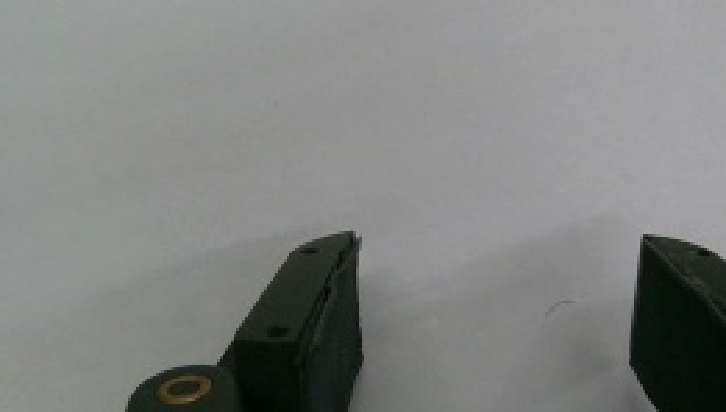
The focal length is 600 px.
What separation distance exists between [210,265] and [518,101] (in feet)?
0.233

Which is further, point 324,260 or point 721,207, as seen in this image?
point 721,207

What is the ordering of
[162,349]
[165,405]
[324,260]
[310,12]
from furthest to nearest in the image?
[310,12], [162,349], [324,260], [165,405]

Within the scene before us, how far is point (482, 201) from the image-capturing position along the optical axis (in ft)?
0.389

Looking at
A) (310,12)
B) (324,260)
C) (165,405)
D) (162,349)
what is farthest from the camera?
(310,12)

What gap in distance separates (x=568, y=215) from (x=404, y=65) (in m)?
0.048

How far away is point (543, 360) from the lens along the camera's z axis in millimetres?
106

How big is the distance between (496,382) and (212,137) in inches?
2.88

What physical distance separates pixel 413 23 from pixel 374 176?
3.8 cm

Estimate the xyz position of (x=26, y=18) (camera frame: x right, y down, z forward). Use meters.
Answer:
(-0.070, -0.039, 0.139)

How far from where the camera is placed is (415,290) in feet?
0.367

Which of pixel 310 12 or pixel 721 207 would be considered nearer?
pixel 721 207

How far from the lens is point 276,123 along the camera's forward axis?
12.7 cm

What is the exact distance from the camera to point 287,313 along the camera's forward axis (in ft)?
0.241

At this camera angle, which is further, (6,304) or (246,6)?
(246,6)

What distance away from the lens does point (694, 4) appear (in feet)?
0.449

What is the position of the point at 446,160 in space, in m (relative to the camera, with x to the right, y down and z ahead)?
(0.017, -0.009, 0.122)

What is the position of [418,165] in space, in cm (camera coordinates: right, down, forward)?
(1.2, -0.8, 12.2)

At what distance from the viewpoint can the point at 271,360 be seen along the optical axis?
0.222 ft

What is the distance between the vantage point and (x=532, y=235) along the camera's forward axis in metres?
0.115

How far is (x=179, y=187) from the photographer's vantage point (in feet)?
0.400

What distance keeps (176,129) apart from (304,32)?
1.35 inches

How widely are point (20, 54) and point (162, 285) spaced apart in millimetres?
60
